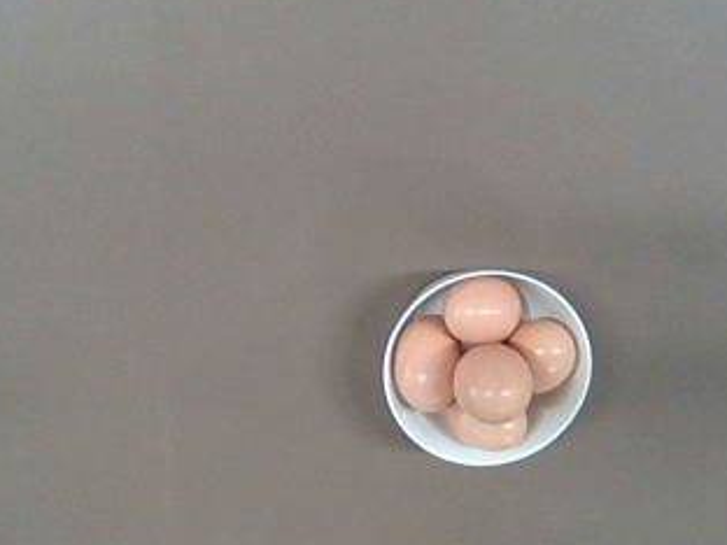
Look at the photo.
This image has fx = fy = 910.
1. Camera distance of pixel x=530, y=366? I need it in mm. A rough figure will do. Spell it out.
five hundred eighteen millimetres
2. Camera distance of pixel x=373, y=252? I need it in mm. A rough figure will do. Spell it out.
five hundred forty millimetres
3. Camera distance of pixel x=252, y=501? I need it in mm. A rough figure will do. Spell it out.
five hundred seventy-nine millimetres
4. Camera distance of pixel x=371, y=522? I need it in mm. A rough figure will do. Spell it out.
five hundred eighty-six millimetres
5. Camera distance of pixel x=723, y=110? I need it in mm. A rough figure will do. Spell it out.
five hundred twenty-eight millimetres
6. Camera distance of pixel x=136, y=411? I need it in mm. A rough figure will do. Spell it out.
five hundred sixty millimetres
7. what is distance of pixel x=234, y=238 to the camera
I need it in mm. A rough figure will do. Spell it out.
five hundred thirty-four millimetres
8. what's the real distance pixel x=136, y=411 to pixel x=373, y=252
I need it in mm. A rough figure will do. Spell it out.
one hundred seventy-nine millimetres
